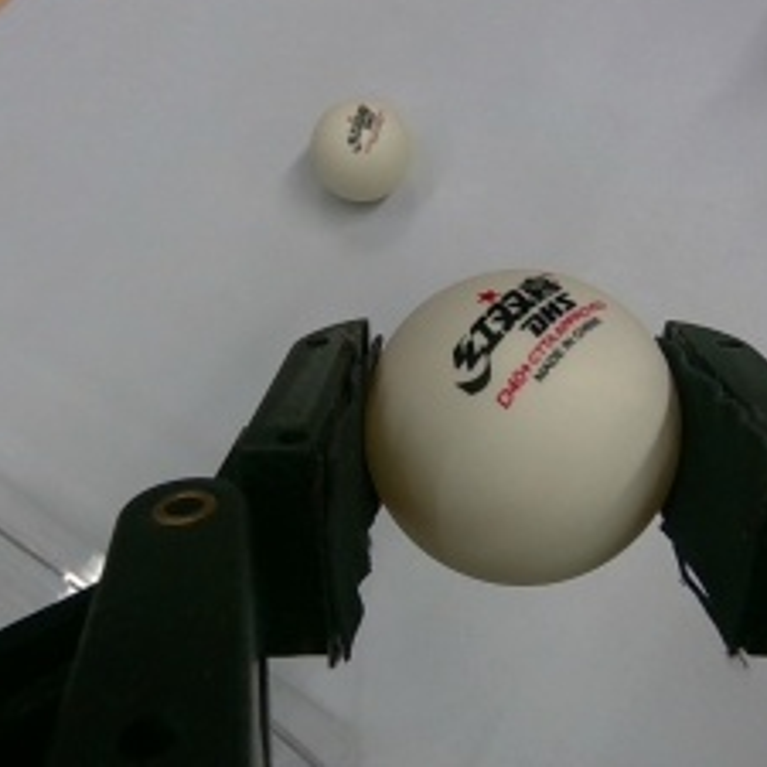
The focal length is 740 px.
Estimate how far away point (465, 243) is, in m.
0.31
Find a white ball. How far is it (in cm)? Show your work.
Pixel: (359, 141)
Edges: (311, 151), (410, 151)
Span in pixels = 410 - 311 = 99 px
True span ≈ 3.8 cm
Distance = focal length * true span / span in pixels = 740 * 3.8 / 99 = 28.4 cm
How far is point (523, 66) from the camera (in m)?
0.33
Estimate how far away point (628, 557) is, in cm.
27.3
